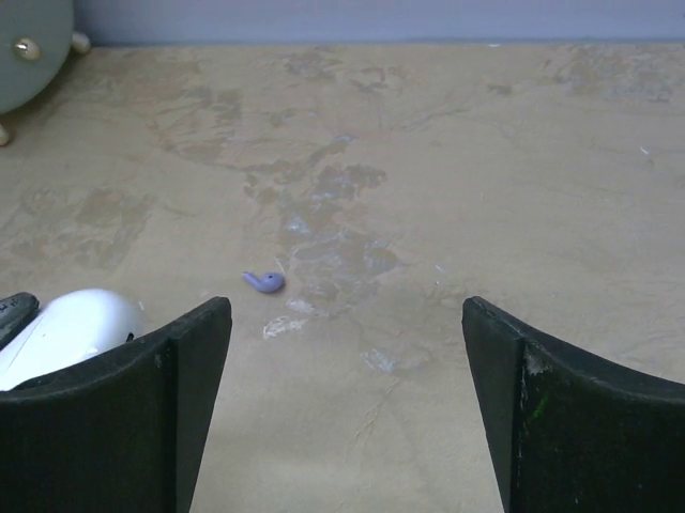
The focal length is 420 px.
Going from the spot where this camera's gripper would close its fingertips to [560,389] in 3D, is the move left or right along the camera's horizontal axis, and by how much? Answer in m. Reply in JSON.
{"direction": "right", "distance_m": 0.042}

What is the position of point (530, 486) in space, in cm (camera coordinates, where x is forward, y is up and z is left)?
(9.5, -5.2, -4.1)

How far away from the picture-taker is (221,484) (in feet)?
0.87

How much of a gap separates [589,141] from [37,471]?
41.8 cm

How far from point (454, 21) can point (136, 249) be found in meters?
0.40

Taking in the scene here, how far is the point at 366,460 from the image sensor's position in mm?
262

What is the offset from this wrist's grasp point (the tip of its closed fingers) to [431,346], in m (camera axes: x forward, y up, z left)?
(0.142, -0.043, -0.058)

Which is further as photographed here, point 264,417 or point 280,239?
point 280,239

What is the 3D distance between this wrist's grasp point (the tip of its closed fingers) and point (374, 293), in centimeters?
16.7

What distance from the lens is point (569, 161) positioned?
1.164 feet

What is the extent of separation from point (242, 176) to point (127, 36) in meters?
0.30

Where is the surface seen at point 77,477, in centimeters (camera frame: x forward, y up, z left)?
(6.8, -3.5, 4.5)

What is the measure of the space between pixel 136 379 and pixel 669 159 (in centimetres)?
41.9

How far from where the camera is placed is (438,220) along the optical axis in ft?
1.12

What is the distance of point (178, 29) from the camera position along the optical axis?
19.91 inches

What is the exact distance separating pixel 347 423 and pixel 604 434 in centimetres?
22.4

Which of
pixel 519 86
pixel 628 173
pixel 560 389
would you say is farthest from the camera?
pixel 519 86

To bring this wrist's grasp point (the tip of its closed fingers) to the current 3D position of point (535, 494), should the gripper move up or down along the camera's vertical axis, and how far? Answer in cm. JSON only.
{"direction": "down", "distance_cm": 3.6}

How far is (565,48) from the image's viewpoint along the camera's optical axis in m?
0.42

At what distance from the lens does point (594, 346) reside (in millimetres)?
280

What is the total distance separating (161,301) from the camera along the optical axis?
33.1 centimetres

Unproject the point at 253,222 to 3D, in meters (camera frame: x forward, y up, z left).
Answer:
(0.359, 0.034, 0.082)

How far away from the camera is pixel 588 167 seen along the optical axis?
0.35 meters

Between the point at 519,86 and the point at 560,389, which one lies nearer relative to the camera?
the point at 560,389

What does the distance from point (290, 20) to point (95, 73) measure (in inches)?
9.36

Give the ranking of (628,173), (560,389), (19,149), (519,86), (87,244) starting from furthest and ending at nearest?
(19,149) > (519,86) > (87,244) > (628,173) > (560,389)
